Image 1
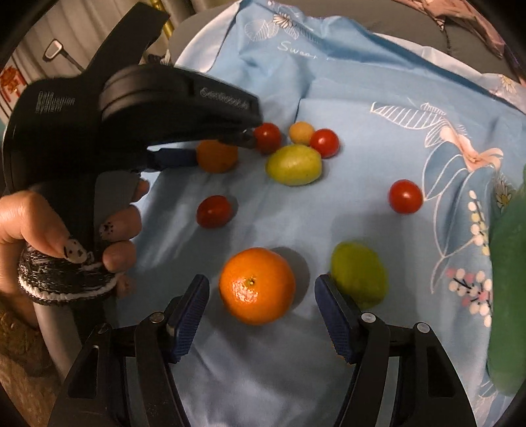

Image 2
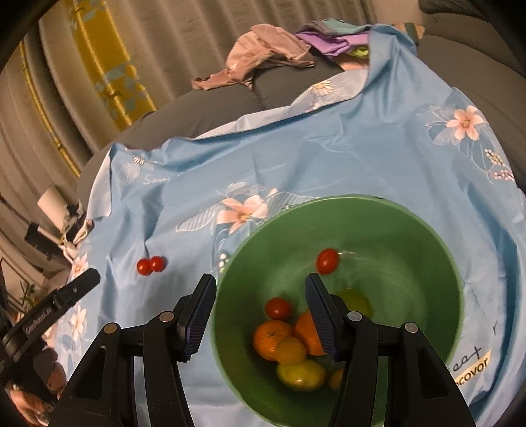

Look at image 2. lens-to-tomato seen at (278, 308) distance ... 18.8 cm
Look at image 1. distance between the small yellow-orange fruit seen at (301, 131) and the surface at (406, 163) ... 10.3 cm
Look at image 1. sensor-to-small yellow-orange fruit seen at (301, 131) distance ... 17.0 cm
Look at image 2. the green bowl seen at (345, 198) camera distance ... 18.7 cm
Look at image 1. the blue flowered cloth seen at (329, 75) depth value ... 24.7 cm
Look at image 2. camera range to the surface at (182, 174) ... 53.6 cm
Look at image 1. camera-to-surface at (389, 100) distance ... 19.0 cm
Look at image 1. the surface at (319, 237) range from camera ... 13.7 cm
